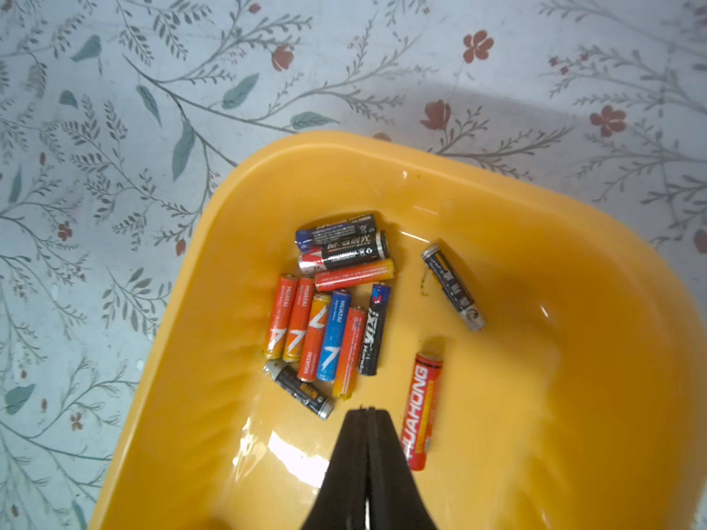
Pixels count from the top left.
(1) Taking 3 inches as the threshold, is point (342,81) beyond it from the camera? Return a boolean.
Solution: True
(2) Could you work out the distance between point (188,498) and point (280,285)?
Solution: Around 10.9 centimetres
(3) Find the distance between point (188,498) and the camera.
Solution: Around 15.6 centimetres
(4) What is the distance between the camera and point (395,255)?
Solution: Around 16.1 centimetres
